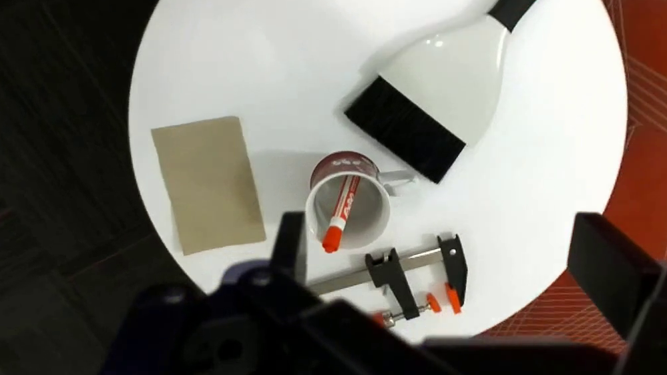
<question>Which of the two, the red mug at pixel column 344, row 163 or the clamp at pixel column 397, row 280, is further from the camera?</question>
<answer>The clamp</answer>
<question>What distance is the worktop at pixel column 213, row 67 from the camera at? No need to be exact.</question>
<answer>Approx. 56 cm</answer>
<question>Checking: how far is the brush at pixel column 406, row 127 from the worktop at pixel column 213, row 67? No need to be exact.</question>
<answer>Approx. 23 cm</answer>
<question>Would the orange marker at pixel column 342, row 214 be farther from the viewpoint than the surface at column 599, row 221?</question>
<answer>Yes</answer>
